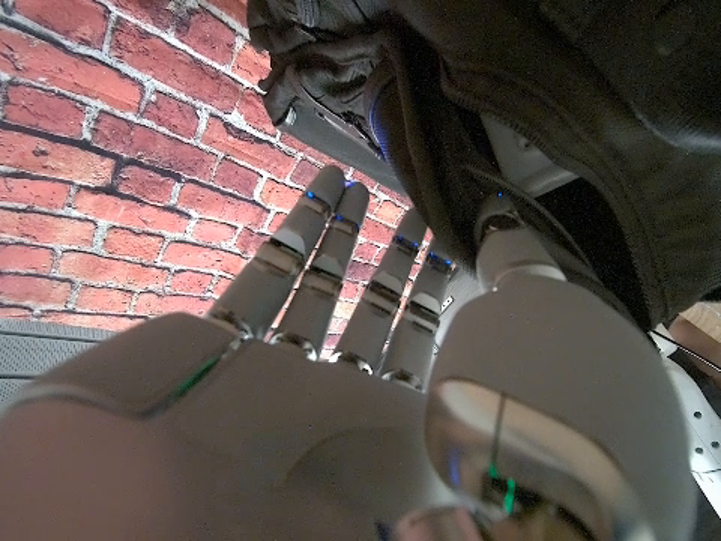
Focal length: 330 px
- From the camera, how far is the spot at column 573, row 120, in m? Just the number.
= 0.102
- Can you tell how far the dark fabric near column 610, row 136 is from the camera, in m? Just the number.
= 0.106
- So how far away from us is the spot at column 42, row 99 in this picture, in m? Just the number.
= 0.542
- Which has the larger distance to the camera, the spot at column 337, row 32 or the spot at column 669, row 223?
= spot at column 337, row 32
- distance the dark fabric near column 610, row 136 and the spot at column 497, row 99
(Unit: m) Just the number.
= 0.041
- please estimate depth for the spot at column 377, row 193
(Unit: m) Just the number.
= 0.943
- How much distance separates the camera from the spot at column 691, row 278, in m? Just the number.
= 0.168
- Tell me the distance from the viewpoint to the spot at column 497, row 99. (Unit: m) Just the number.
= 0.104
